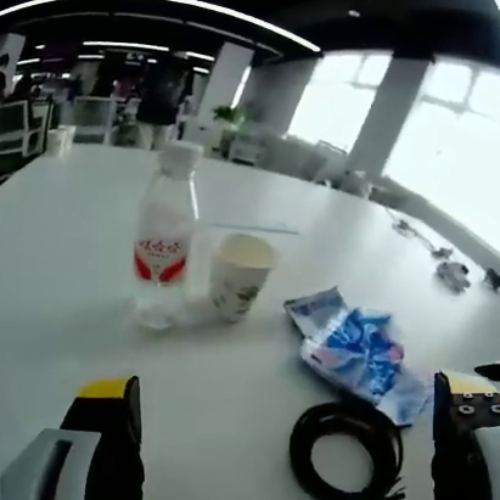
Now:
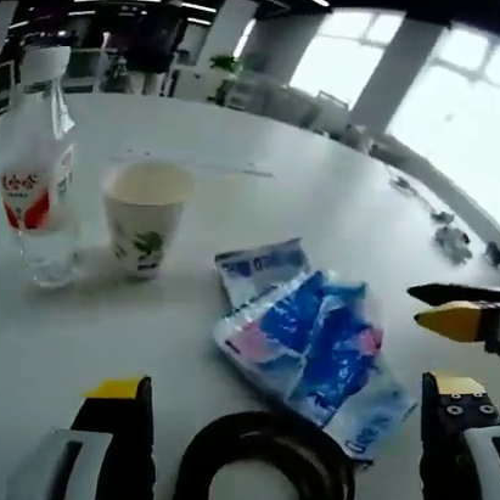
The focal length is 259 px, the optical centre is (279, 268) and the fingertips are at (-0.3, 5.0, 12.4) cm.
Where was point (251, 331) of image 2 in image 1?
[325, 349]
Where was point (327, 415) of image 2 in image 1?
[376, 401]
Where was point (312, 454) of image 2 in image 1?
[372, 426]
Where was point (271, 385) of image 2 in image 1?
[344, 382]
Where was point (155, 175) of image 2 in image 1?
[243, 244]
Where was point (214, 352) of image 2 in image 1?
[297, 367]
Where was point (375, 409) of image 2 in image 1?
[406, 397]
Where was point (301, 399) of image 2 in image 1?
[361, 390]
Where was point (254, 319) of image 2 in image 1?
[323, 342]
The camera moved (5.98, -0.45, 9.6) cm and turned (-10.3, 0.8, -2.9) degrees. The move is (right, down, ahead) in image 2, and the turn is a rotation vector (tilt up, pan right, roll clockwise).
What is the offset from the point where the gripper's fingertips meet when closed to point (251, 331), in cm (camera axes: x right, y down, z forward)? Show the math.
In image 1: (325, 349)
Lens distortion: small
With the camera's turn undone = (325, 349) rotated by (10.3, -0.8, 2.9) degrees = (317, 302)
Parallax in x = 317 - 251 = 66 px
Pixels from centre = 317 - 279 = 38 px
Depth = (focal length × move right - pixels from centre × move ahead) / parallax = (259 × 5.98 - 38 × 9.6) / 66 = (1548.82 - 364.8) / 66 = 1184.02 / 66 = 17.9 cm
Right of the camera = (x - centre x) × depth / focal length = (251 - 279) × 17.9 / 259 = -1.9 cm
Down from the camera = (y - centre y) × depth / focal length = (331 - 268) × 17.9 / 259 = 4.4 cm
From the fingertips = (right, down, depth) - fingertips = (-1.9, 4.4, 17.9) - (-0.3, 5.0, 12.4) = (-1.6, -0.6, 5.5) cm
Between the fingers? no
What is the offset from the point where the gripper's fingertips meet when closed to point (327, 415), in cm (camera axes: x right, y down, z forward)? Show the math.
In image 1: (376, 401)
Lens distortion: too large to triangulate
Estimated depth ≈ 15.4 cm
Right of the camera ≈ 3.3 cm
Down from the camera ≈ 10.0 cm
From the fingertips = (right, down, depth) - fingertips = (3.3, 10.0, 15.4) - (-0.3, 5.0, 12.4) = (3.6, 5.0, 3.0) cm
Between the fingers? no
